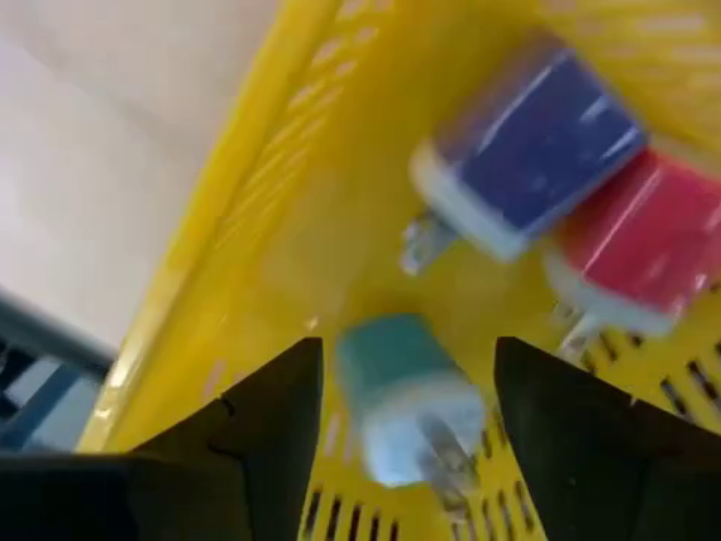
What is the distance that the fingertips are from the blue block at (532, 143)?
[A] 5.3 centimeters
[B] 8.4 centimeters
Answer: A
Which is the closer one to the gripper tips, the teal plug block at (397, 394) or the red block at (660, 232)?
[A] the teal plug block
[B] the red block
Answer: A
